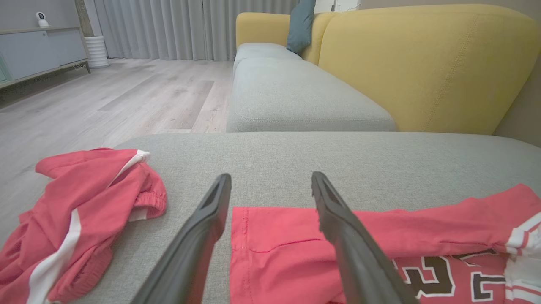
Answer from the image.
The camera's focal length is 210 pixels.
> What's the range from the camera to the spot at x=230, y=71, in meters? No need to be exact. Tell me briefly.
Roughly 2.7 m.
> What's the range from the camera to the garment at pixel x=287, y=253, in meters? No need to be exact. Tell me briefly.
Roughly 0.2 m.
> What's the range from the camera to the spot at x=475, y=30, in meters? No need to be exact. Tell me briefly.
Roughly 0.5 m.
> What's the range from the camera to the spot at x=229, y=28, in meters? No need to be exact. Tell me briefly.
Roughly 3.2 m.
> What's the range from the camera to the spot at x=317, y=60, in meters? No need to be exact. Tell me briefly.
Roughly 1.6 m.
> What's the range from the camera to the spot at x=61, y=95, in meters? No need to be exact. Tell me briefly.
Roughly 1.7 m.
